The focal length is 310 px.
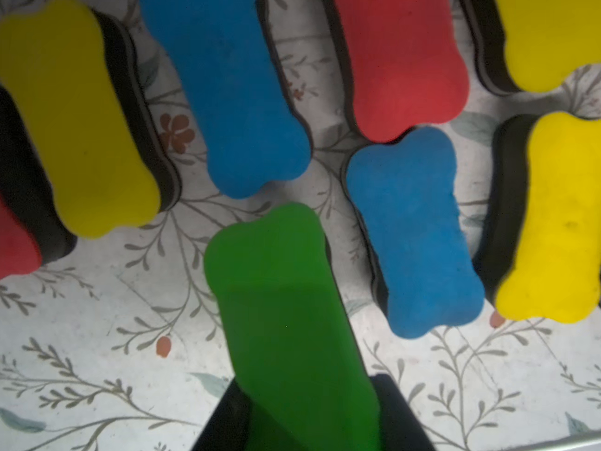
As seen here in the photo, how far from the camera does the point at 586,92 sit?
11.0cm

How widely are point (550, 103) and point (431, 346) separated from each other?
0.339 feet

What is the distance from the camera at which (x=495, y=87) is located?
0.106 metres

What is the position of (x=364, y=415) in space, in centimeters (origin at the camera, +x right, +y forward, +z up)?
(1.4, 7.0, -3.9)

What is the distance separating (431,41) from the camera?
0.090 meters

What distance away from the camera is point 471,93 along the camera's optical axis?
11.2 centimetres

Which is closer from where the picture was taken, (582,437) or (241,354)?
(241,354)

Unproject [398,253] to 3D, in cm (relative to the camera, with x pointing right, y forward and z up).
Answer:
(3.5, 11.0, -0.9)

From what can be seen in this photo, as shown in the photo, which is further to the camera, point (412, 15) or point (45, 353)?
point (45, 353)

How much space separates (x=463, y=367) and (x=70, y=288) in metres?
0.180

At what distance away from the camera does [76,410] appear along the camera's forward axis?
0.160m

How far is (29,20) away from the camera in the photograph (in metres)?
0.097

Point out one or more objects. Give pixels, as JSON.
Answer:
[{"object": "green eraser", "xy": [282, 320]}]

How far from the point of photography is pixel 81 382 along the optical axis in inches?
6.11

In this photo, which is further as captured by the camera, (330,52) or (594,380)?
(594,380)

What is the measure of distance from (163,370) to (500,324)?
0.155 metres

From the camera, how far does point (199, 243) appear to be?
5.22 inches

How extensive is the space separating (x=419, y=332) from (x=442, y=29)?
3.79 inches
